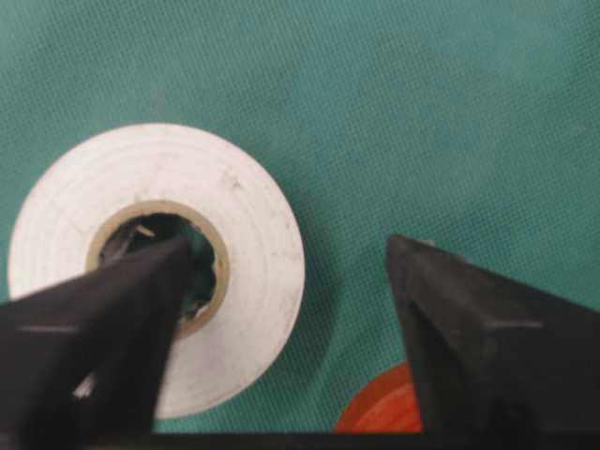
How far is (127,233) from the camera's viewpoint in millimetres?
155

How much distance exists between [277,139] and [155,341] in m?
0.06

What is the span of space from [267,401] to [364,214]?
2.31 inches

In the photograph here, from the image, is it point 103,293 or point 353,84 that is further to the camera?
point 353,84

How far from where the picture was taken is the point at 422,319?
0.13 meters

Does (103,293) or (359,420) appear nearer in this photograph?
(103,293)

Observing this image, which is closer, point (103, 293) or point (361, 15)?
point (103, 293)

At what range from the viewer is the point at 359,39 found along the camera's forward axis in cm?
16.6

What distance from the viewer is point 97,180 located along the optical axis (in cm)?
15.1

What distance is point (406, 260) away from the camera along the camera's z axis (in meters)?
0.13

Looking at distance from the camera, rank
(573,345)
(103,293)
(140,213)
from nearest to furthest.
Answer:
(573,345) → (103,293) → (140,213)

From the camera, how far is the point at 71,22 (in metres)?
0.16

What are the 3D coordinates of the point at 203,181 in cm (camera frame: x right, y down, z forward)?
(-2.4, -1.3, 15.3)

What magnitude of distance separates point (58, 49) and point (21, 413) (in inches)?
4.50

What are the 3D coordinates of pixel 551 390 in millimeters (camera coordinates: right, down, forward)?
(32, 20, 78)

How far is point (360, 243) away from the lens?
0.551ft

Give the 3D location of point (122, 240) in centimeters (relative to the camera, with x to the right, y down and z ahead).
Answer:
(-4.5, 0.2, 15.5)

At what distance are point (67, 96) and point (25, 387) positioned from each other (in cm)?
10.4

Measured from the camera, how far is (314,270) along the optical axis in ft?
0.55

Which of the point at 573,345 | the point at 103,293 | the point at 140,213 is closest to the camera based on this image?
the point at 573,345

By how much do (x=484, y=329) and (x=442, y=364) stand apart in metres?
0.04

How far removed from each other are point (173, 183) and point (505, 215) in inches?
3.56

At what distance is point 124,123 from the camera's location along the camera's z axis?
0.17 metres
